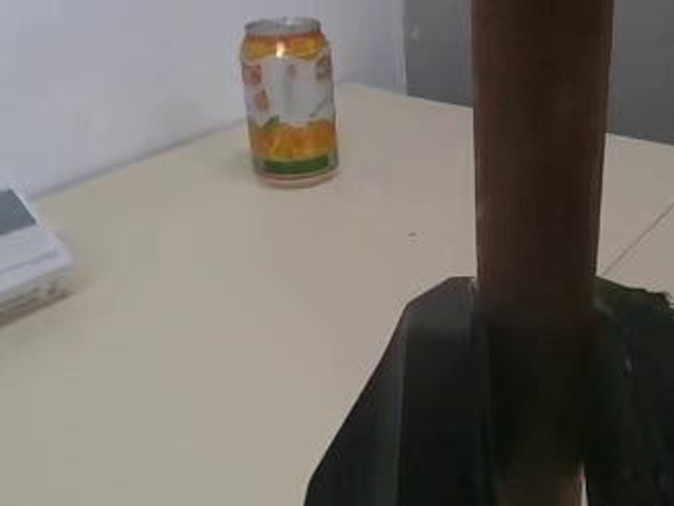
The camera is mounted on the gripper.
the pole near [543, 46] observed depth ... 67 mm
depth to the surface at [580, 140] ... 71 mm
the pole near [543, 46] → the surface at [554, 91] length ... 4 mm
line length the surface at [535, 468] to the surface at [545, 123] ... 38 mm
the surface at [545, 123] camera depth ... 70 mm
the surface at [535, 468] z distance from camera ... 85 mm
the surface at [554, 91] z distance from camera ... 69 mm
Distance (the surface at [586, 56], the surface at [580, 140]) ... 8 mm
